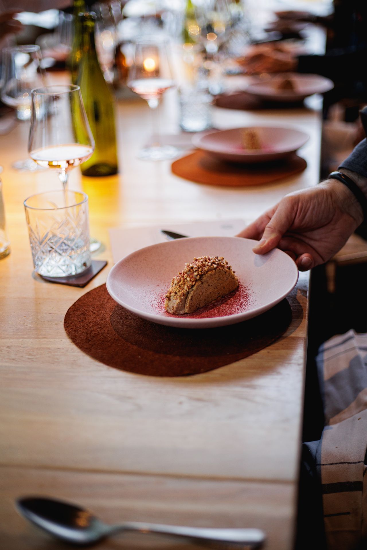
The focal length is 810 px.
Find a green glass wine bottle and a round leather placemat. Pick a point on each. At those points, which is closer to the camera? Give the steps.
Green glass wine bottle: pixel (96, 105), depth ≈ 156.0 cm
Round leather placemat: pixel (164, 342), depth ≈ 102.2 cm
Compare the depths: 102.2 < 156.0
Answer: round leather placemat
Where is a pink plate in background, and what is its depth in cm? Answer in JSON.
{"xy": [172, 258], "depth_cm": 115.8}
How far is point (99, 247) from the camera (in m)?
1.268
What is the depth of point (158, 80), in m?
1.675
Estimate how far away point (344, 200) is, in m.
1.260
